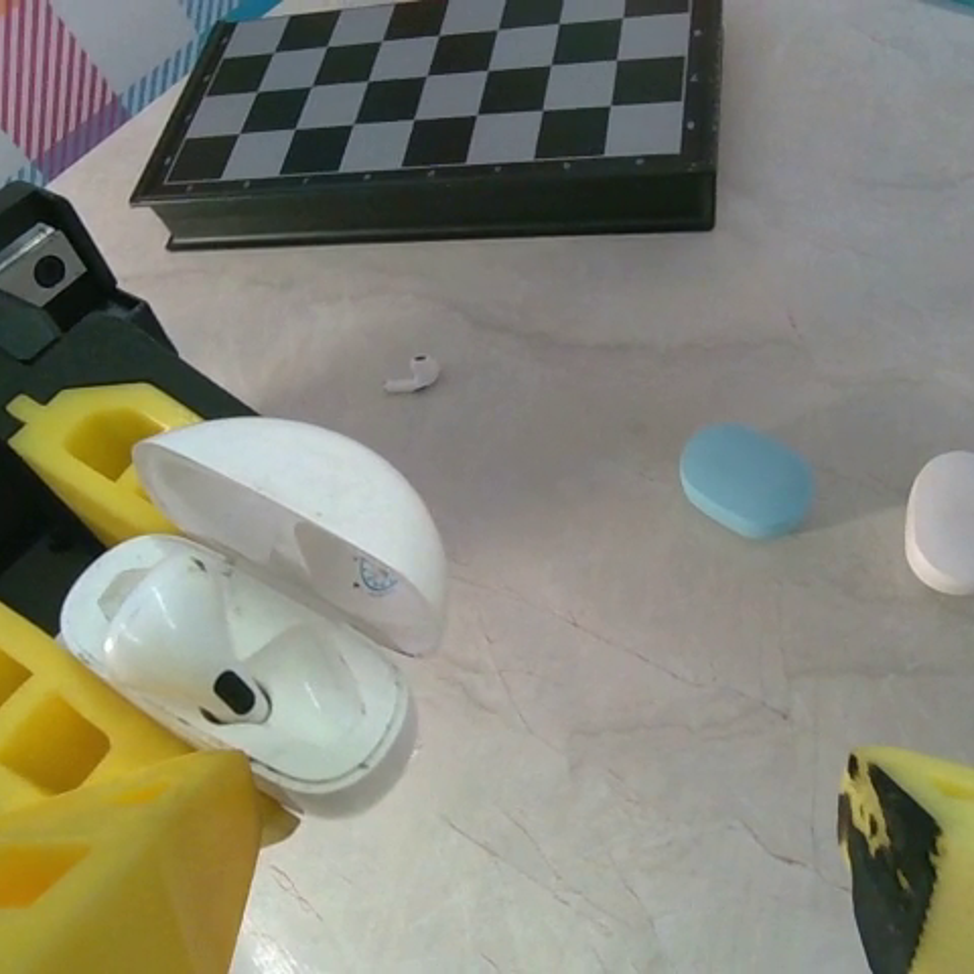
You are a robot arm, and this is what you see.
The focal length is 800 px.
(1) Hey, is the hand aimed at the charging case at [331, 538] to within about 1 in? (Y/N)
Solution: N
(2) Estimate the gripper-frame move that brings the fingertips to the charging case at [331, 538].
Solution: left by 1.0 in / up by 1.0 in / forward by 0.5 in
